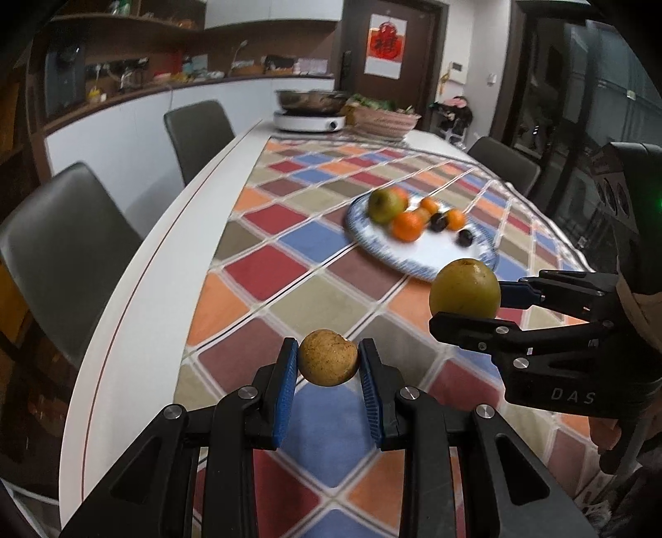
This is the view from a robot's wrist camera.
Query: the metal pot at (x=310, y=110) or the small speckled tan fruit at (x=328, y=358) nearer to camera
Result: The nearer one is the small speckled tan fruit.
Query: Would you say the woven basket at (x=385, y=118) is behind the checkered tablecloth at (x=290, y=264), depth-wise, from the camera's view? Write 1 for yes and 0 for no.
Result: 1
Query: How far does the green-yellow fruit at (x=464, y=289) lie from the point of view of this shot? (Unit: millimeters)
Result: It's about 127 mm away.
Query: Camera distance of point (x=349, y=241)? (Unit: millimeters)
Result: Point (x=349, y=241) sits about 302 mm away.
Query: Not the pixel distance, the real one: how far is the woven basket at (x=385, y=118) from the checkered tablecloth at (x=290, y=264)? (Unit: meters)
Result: About 0.665 m.
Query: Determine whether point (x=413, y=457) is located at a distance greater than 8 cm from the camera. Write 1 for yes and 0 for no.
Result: 0
